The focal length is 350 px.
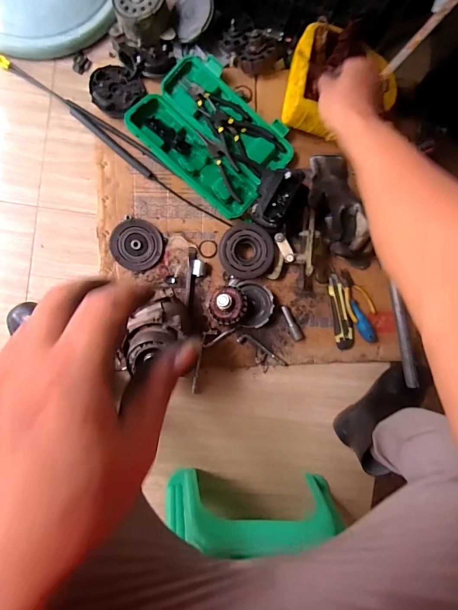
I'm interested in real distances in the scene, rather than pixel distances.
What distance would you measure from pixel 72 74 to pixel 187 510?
2.961ft

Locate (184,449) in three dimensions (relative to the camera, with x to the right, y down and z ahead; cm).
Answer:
(-9.5, 31.1, 74.8)

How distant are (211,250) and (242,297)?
0.133m

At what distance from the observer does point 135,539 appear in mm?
340

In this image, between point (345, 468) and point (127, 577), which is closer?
point (127, 577)

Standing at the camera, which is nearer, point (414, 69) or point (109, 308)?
point (109, 308)

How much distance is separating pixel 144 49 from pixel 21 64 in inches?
10.20

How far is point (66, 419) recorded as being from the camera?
13.4 cm

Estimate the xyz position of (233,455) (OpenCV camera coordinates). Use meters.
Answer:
(0.011, 0.334, 0.769)

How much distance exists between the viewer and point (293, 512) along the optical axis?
765 mm

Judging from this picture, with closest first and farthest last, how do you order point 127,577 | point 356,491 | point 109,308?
point 109,308 → point 127,577 → point 356,491

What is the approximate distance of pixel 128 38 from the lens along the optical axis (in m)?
0.722

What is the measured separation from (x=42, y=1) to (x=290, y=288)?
775 mm

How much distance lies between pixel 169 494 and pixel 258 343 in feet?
1.201

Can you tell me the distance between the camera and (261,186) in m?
0.701

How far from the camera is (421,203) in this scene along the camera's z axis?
316 mm

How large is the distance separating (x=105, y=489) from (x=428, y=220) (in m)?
0.320

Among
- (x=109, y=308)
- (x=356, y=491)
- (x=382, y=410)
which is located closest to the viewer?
(x=109, y=308)

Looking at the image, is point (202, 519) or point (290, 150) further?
point (290, 150)

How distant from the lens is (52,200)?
28.84 inches

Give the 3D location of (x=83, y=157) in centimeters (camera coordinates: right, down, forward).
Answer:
(-30.4, -31.0, 72.8)

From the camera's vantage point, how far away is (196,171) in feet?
2.331

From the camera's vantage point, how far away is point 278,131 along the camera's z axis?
72.7 cm
